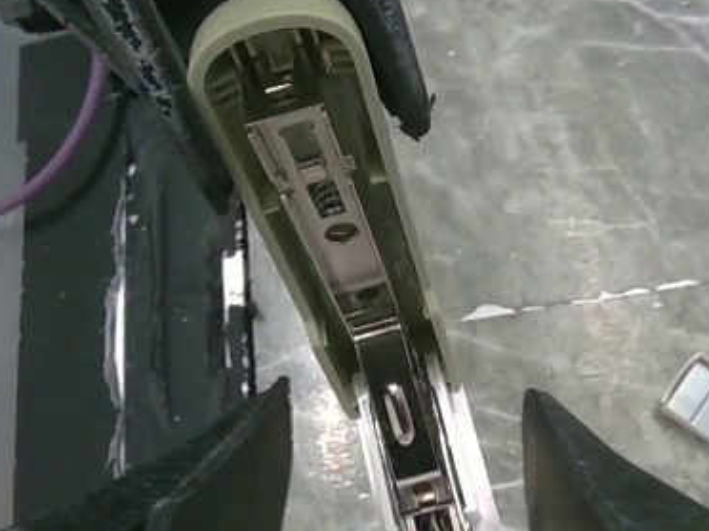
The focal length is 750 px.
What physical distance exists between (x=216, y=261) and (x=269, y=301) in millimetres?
36

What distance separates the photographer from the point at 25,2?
476 millimetres

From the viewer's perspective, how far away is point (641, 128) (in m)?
0.37

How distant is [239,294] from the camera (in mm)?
382

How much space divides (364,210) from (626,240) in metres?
0.24

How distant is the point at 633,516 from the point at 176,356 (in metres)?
0.32

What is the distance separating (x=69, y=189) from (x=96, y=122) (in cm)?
4.0

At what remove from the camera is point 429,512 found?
0.16 meters

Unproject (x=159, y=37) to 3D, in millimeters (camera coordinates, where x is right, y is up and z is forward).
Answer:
(-29, 34, 119)

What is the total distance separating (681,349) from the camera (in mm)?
327

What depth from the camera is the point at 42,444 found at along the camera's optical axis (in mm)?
371

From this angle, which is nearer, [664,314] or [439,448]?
[439,448]

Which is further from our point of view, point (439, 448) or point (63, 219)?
point (63, 219)

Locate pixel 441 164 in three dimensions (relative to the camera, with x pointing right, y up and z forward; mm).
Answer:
(45, 51, 386)

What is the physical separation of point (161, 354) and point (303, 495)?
0.332ft

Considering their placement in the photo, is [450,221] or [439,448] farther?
[450,221]

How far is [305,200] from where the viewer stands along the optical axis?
0.465 feet

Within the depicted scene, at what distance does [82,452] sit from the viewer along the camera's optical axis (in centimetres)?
36.5

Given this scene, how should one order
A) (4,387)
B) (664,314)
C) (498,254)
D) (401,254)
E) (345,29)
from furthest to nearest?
(4,387) → (498,254) → (664,314) → (401,254) → (345,29)

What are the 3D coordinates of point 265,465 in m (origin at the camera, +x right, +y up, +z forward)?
(-0.014, -0.033, 0.123)

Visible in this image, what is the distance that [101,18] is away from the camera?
118mm

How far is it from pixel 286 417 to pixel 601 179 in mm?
268

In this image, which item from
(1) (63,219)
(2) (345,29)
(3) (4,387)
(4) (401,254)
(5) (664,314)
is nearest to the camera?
(2) (345,29)
